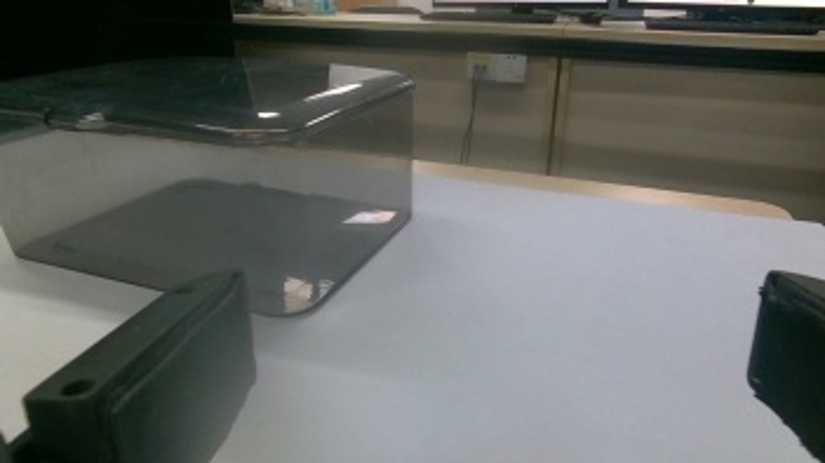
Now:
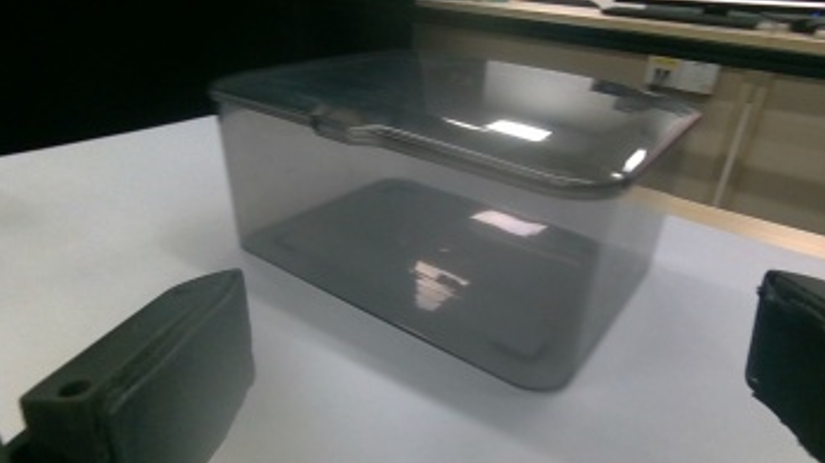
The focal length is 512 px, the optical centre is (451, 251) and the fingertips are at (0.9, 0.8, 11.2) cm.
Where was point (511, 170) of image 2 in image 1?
[206, 132]
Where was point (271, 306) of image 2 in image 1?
[44, 298]
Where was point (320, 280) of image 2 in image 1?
[101, 270]
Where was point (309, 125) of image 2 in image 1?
[42, 122]
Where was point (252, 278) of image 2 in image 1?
[26, 279]
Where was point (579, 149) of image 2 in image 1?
[277, 109]
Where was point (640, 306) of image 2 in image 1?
[397, 245]
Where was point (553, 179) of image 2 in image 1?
[236, 133]
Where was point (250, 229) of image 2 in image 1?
[26, 239]
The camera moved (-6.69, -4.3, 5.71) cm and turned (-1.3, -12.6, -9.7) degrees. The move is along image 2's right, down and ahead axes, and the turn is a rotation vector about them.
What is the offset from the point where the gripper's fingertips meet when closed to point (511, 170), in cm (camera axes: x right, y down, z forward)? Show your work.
Match in image 1: (206, 132)
Lens distortion: small
With the camera's turn undone = (206, 132) rotated by (1.3, 12.6, 9.7) degrees = (354, 101)
Shift in x = 354 - 511 = -157 px
Pixels from centre = 354 - 451 = -97 px
Depth = (focal length * move right - pixels from centre * move ahead) / shift = (512 * (-6.69) - (-97) * 5.71) / (-157) = (-3425.28 - (-553.87)) / (-157) = -2871.41 / (-157) = 18.3 cm
Right of the camera = (x - centre x) * depth / focal length = (511 - 451) * 18.3 / 512 = 2.1 cm
Down from the camera = (y - centre y) * depth / focal length = (170 - 251) * 18.3 / 512 = -2.9 cm
Offset = (right, down, depth) - fingertips = (2.1, -2.9, 18.3) - (0.9, 0.8, 11.2) = (1.2, -3.7, 7.1) cm
Is that point where the fingertips would close? no
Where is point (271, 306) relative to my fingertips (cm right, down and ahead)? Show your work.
Match in image 1: (44, 298)
Lens distortion: small
With the camera's turn undone = (44, 298) rotated by (1.3, 12.6, 9.7) degrees = (202, 230)
Shift in y = 230 - 306 = -76 px
Pixels from centre = 230 - 251 = -21 px
Depth = (focal length * move down - pixels from centre * move ahead) / shift = (512 * (-4.3) - (-21) * 5.71) / (-76) = (-2201.6 - (-119.91)) / (-76) = -2081.69 / (-76) = 27.4 cm
Right of the camera = (x - centre x) * depth / focal length = (271 - 451) * 27.4 / 512 = -9.6 cm
Down from the camera = (y - centre y) * depth / focal length = (306 - 251) * 27.4 / 512 = 2.9 cm
Offset = (right, down, depth) - fingertips = (-9.6, 2.9, 27.4) - (0.9, 0.8, 11.2) = (-10.5, 2.1, 16.2) cm
Is that point where the fingertips would close? no
